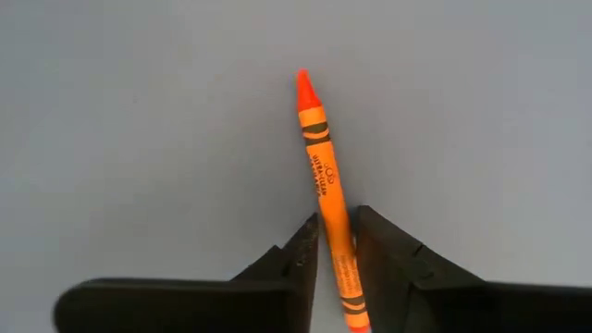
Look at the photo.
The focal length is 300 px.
The straight-line distance between the point at <319, 304> and the worktop at <139, 139> is 87 millimetres.
The straight-line distance between the point at <43, 179> and the point at <384, 131> is 115 millimetres.
The straight-line distance between the point at <199, 241> and the point at <475, 86> is 113 millimetres.
